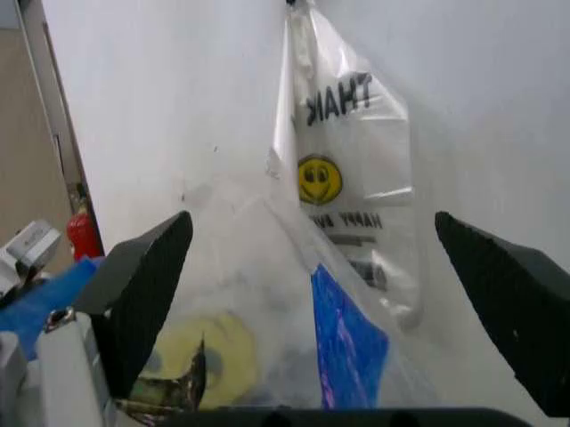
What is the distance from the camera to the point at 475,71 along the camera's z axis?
0.355 meters

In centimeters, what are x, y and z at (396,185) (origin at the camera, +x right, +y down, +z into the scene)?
(15.5, -3.1, 38.6)

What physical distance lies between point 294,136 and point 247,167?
164mm

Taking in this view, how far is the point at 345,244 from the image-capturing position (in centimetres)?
47.8

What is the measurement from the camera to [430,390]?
17.58 inches

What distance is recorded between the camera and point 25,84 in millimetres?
2058

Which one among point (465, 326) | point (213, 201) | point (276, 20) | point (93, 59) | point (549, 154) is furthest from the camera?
point (93, 59)

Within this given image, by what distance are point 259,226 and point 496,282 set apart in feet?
1.581

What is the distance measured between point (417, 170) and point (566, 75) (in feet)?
0.549

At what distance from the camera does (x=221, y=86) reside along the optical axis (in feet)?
1.839

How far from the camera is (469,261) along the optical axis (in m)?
0.104

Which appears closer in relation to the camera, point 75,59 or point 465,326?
point 465,326

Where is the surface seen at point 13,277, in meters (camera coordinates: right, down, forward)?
(-0.248, 0.042, 0.269)

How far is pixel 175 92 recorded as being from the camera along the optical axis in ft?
2.061

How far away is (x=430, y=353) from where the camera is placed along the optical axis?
44.2cm

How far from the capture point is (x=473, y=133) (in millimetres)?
367

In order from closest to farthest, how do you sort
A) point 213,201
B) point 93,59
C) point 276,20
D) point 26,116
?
point 276,20 → point 213,201 → point 93,59 → point 26,116

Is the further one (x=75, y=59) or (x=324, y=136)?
(x=75, y=59)

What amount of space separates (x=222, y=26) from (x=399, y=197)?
0.391m

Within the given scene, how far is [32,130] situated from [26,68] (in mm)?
327

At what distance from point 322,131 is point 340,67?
0.074 metres

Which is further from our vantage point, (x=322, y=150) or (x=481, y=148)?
(x=322, y=150)

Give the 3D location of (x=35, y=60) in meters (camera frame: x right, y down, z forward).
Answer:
(-1.787, -0.859, 2.108)
